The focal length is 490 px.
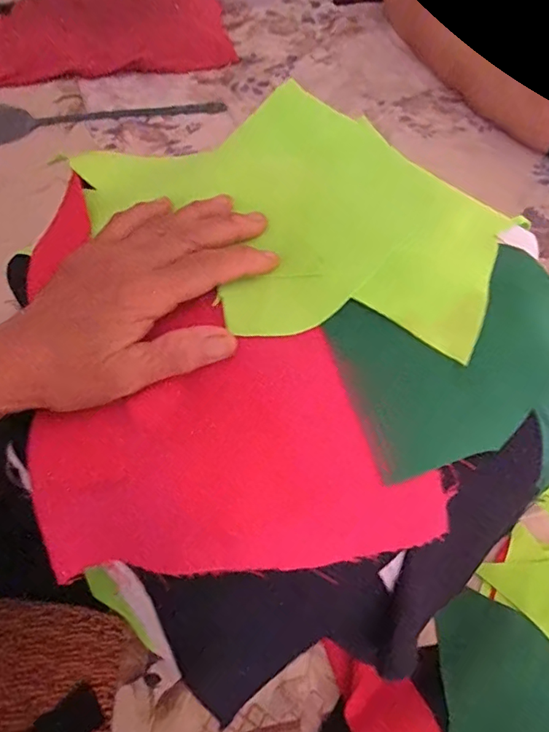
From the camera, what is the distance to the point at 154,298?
24.9 cm

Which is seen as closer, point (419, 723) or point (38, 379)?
point (38, 379)

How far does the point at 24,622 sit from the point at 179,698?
163 mm

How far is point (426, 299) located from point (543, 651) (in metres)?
0.370

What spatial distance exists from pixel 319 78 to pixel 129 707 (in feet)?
3.743

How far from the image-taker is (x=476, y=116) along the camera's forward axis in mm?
1007

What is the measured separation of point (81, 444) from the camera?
252mm

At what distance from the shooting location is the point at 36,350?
23.5 centimetres

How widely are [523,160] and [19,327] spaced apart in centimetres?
93.9

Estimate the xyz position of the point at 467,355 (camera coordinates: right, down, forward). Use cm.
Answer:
(9.6, -0.5, 24.6)

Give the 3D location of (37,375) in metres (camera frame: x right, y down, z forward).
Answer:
(-0.112, 0.005, 0.234)

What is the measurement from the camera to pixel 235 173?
1.132ft

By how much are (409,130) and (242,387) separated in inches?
35.32

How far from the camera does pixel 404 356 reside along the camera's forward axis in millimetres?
247

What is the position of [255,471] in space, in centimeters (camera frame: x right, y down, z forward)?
(-0.9, 5.1, 23.9)

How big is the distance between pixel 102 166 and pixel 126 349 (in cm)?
16.2

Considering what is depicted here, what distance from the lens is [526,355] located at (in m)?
0.259

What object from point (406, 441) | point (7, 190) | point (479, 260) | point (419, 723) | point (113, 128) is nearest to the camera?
point (406, 441)

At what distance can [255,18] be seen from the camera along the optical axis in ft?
3.787

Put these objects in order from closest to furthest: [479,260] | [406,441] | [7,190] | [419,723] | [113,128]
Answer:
[406,441] → [479,260] → [419,723] → [7,190] → [113,128]

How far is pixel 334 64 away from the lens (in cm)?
109.4

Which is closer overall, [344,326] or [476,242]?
[344,326]

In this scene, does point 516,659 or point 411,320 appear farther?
point 516,659
